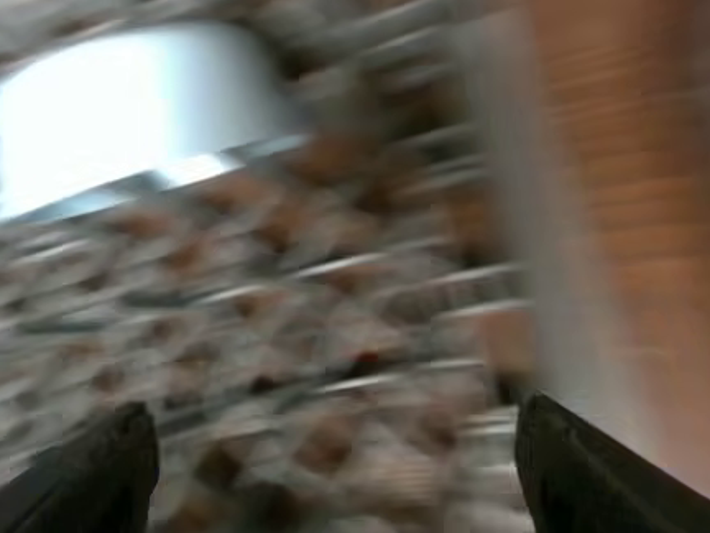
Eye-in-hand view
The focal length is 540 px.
gripper move toward the light blue bowl at (130, 112)	77 mm to the left; 25 mm up; 136 mm forward
